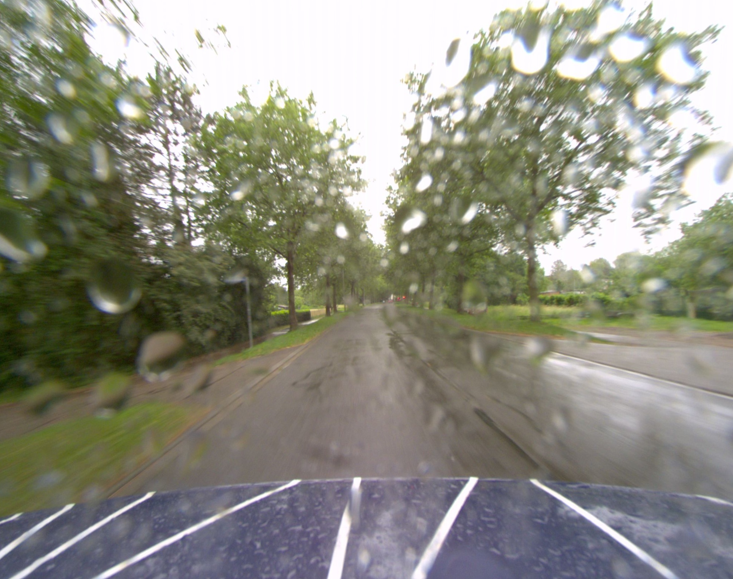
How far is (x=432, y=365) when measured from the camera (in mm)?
8537

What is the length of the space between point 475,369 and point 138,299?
1432cm

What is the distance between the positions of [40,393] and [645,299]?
44.6 metres

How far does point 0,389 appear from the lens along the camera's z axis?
11975 mm

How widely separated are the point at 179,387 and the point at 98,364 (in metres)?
7.20

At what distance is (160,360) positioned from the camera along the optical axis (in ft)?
54.1

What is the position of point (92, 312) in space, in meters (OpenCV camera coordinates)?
(-10.20, 0.88, 12.49)

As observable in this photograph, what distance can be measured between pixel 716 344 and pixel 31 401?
1049 inches

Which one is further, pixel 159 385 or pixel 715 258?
pixel 715 258

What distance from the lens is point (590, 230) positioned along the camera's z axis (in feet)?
48.8

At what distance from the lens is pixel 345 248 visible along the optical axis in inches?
1448

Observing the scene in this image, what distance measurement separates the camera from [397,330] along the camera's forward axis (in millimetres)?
18678

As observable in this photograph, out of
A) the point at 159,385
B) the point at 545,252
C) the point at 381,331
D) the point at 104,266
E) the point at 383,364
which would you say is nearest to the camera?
the point at 383,364

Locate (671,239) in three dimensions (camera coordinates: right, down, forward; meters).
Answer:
(57.37, -9.17, 66.80)

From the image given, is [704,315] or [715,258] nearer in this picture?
[704,315]

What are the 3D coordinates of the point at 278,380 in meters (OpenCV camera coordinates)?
(-1.99, 2.06, 7.64)

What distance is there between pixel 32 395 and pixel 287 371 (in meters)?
10.4

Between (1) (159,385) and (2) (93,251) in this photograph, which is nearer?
(1) (159,385)

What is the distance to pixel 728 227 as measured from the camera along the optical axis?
34332mm

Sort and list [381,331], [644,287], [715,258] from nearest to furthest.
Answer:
[381,331] < [715,258] < [644,287]

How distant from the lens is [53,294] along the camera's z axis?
12468 millimetres

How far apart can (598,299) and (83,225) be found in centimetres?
4538

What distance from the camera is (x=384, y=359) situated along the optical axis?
32.2 feet
